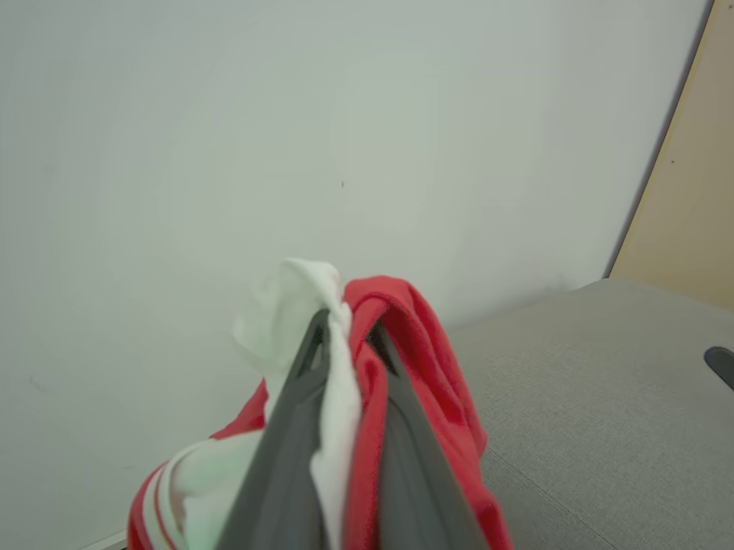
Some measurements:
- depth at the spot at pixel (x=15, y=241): 33 cm
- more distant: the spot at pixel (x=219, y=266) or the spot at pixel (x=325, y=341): The spot at pixel (x=219, y=266)
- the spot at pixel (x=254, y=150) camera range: 46 cm
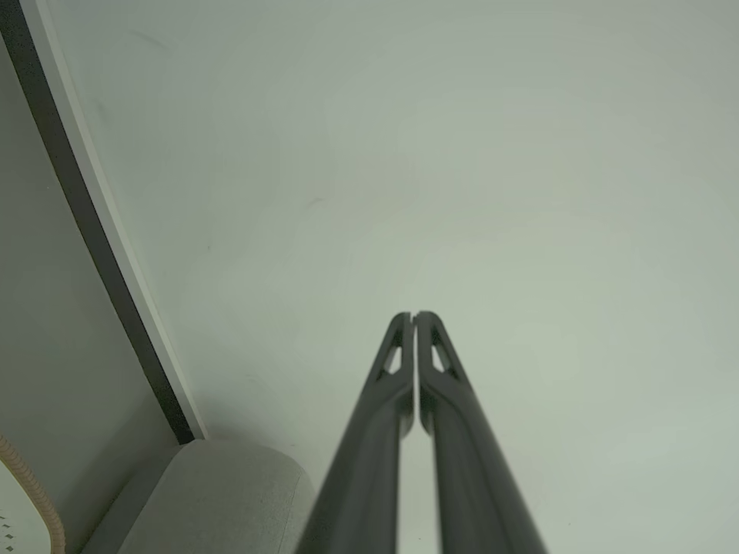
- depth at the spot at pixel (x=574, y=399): 69 cm
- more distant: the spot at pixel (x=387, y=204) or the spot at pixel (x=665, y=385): The spot at pixel (x=665, y=385)
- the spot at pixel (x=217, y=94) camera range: 51 cm
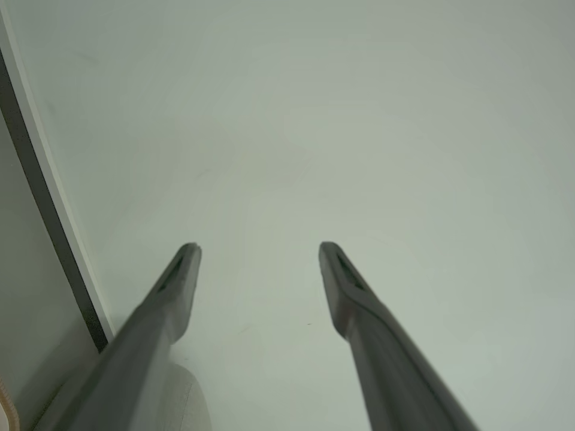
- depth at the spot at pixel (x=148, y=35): 45 cm
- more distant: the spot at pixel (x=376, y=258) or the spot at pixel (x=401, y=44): The spot at pixel (x=376, y=258)
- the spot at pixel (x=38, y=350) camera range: 54 cm
